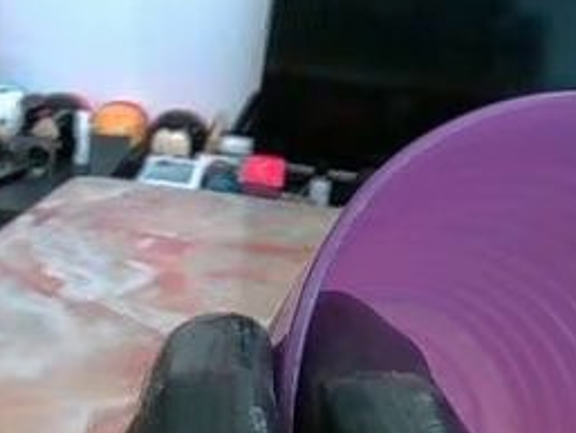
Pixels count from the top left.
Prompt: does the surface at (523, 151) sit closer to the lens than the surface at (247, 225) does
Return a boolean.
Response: True

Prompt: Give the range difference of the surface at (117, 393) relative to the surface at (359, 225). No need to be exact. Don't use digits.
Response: Thirty-four centimetres.

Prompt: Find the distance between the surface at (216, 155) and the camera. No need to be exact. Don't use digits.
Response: One hundred fifty-eight centimetres.

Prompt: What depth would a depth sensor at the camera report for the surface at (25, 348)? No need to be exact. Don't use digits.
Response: Fifty-one centimetres.

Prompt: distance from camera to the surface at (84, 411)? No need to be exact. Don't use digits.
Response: Forty-five centimetres.

